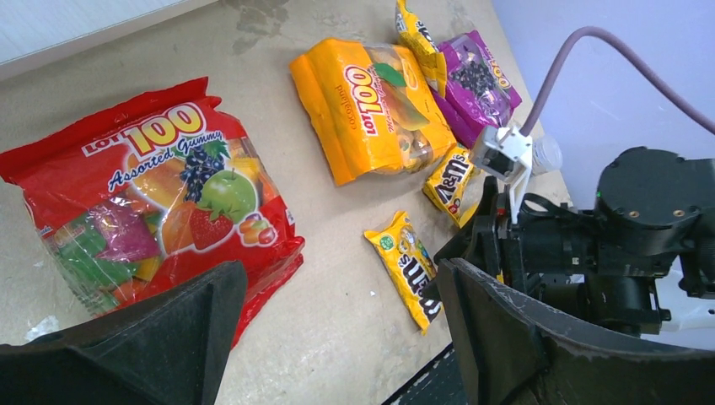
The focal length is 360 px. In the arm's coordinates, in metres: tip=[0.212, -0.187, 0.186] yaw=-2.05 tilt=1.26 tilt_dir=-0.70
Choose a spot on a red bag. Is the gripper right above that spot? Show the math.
Red bag: pixel (161, 203)
Spot straight below the gripper: (223, 302)
Error right in the image: about -0.063 m
Error up in the image: about 0.043 m
Image right, in the arm's axes = (cos(yaw), sin(yaw)) = (cos(-2.05), sin(-2.05)) = (-0.461, -0.887)
Image up, in the arm's axes = (-sin(yaw), cos(yaw)) = (0.887, -0.461)
Move = error right * image right + error up * image up = -0.063 * (-0.461, -0.887) + 0.043 * (0.887, -0.461) = (0.067, 0.036) m
New position = tip + move = (0.212, -0.187) + (0.067, 0.036) = (0.279, -0.151) m
Length of the move = sqrt(0.067^2 + 0.036^2) = 0.076 m
Lined up (within 0.02 m)? 0.076 >= 0.02, so no
